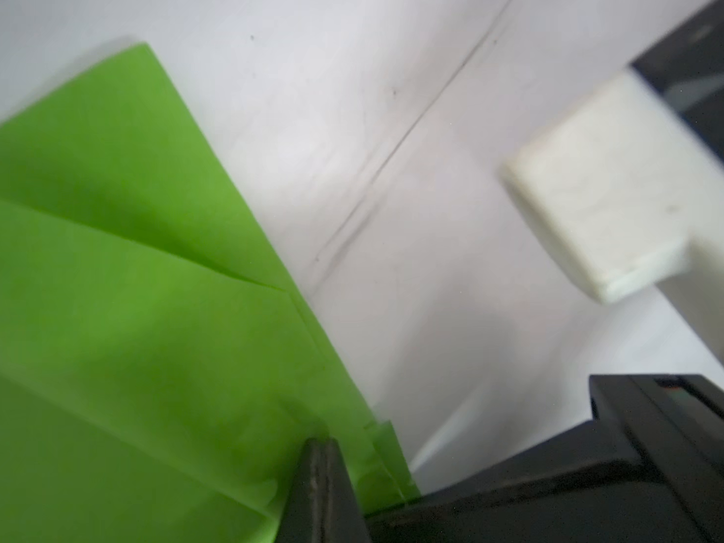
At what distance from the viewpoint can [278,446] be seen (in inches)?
3.43

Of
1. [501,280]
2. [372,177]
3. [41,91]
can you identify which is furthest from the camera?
[501,280]

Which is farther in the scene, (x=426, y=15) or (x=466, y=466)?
(x=466, y=466)

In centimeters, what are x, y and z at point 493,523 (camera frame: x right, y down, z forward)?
(3.1, 5.6, 8.3)

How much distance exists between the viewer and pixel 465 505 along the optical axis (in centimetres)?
9.1

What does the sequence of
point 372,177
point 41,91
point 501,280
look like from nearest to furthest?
point 41,91 < point 372,177 < point 501,280

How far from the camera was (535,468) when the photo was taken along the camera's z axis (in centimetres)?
9.1

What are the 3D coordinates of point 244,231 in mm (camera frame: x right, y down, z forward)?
(-29, -9, 77)

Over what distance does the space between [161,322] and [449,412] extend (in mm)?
95

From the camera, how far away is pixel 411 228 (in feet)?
0.332

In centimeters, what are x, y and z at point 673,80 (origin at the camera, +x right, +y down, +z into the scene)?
(4.3, -2.5, 5.2)

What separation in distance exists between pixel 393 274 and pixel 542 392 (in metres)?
0.081

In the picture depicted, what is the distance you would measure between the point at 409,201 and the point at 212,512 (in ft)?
0.313

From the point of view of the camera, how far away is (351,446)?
0.098 meters

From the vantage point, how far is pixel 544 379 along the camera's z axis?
136 millimetres

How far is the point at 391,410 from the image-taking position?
0.107m

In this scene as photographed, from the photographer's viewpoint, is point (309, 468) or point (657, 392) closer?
point (309, 468)

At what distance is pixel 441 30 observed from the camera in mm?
98

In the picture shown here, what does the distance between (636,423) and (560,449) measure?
19 mm

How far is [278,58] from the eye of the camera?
78 mm

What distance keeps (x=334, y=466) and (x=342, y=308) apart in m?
0.037

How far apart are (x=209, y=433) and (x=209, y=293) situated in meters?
0.033
